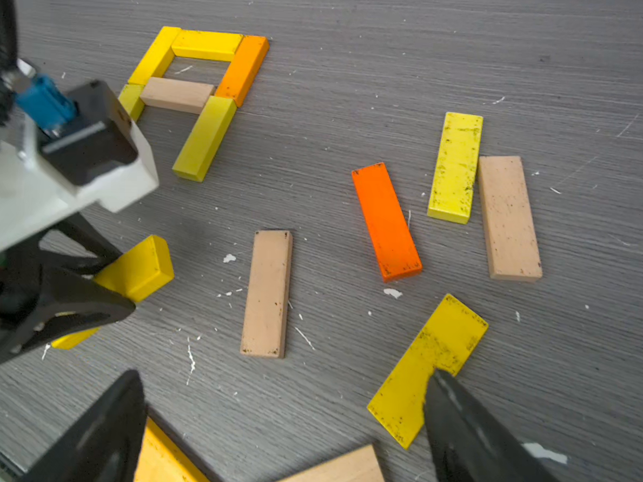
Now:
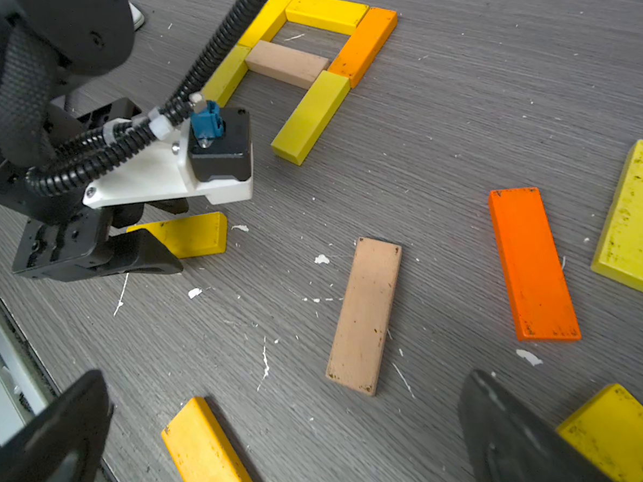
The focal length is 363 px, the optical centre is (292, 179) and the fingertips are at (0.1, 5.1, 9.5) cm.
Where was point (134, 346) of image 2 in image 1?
[67, 381]
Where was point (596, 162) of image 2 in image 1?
[425, 134]
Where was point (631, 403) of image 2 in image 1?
[457, 304]
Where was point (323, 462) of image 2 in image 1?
[249, 425]
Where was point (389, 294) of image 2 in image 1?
[284, 271]
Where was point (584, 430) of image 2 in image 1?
[429, 333]
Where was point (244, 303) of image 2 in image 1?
[166, 314]
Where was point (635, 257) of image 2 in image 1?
[451, 199]
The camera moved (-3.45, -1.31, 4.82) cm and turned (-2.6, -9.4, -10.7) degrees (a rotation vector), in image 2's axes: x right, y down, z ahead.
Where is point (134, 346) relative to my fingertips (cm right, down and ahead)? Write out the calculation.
Match in image 1: (67, 381)
Lens distortion: small
Corrected for the turn = (67, 381) rotated by (2.6, 9.4, 10.7) degrees = (118, 309)
Disparity in y = 309 - 346 = -37 px
Pixels from centre = 309 - 179 = 130 px
Depth = (focal length · move down - pixels from centre · move ahead) / disparity = (363 · (-1.31) - 130 · 4.82) / (-37) = (-475.53 - 626.6) / (-37) = -1102.13 / (-37) = 29.8 cm
Right of the camera ≈ -12.9 cm
Down from the camera ≈ 12.7 cm
From the fingertips = (right, down, depth) - fingertips = (-12.9, 12.7, 29.8) - (0.1, 5.1, 9.5) = (-13.0, 7.6, 20.3) cm
Between the fingers? no
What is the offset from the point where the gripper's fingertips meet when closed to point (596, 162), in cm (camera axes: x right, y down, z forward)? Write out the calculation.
Match in image 1: (425, 134)
Lens distortion: small
Corrected for the turn = (425, 134) rotated by (2.6, 9.4, 10.7) degrees = (507, 147)
Disparity in x = 507 - 596 = -89 px
Pixels from centre = 507 - 292 = 215 px
Depth = (focal length · move right - pixels from centre · move ahead) / disparity = (363 · (-3.45) - 215 · 4.82) / (-89) = (-1252.35 - 1036.3) / (-89) = -2288.65 / (-89) = 25.7 cm
Right of the camera = (x - centre x) · depth / focal length = (596 - 292) · 25.7 / 363 = 21.5 cm
Down from the camera = (y - centre y) · depth / focal length = (162 - 179) · 25.7 / 363 = -1.2 cm
From the fingertips = (right, down, depth) - fingertips = (21.5, -1.2, 25.7) - (0.1, 5.1, 9.5) = (21.4, -6.3, 16.2) cm
Between the fingers? no
